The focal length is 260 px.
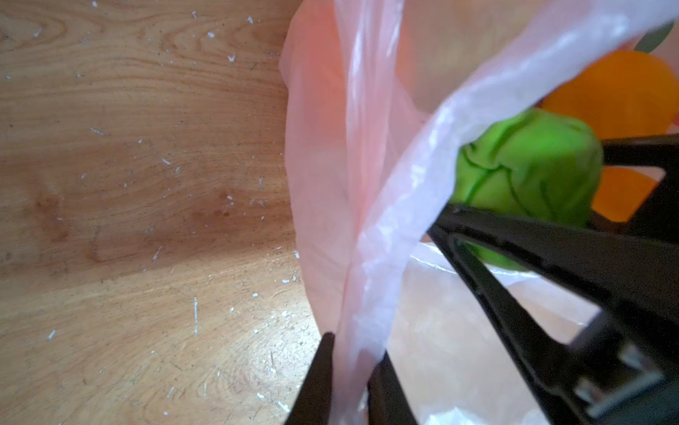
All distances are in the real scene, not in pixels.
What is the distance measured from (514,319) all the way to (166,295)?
0.613 feet

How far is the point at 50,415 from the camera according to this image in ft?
0.526

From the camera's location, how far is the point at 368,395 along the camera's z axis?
2.94 inches

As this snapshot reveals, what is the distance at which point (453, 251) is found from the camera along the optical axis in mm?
106

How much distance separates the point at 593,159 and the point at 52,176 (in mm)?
266

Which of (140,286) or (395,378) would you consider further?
(140,286)

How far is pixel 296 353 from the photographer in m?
0.185

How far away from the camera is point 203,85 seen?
166 millimetres

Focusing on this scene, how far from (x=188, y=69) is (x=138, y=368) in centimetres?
17.6

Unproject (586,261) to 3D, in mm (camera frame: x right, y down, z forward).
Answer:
(61, 11, 62)

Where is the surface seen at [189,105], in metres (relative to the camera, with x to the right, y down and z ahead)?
(-0.096, -0.064, 0.166)

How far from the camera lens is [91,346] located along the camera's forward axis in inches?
6.39

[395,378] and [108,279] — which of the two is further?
[108,279]

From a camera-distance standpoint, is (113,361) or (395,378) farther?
(113,361)

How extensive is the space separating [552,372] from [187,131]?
0.684 ft

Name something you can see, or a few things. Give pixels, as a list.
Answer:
- plastic bag (325,144)

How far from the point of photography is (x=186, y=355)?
0.172m

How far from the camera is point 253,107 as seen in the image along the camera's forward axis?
172 mm
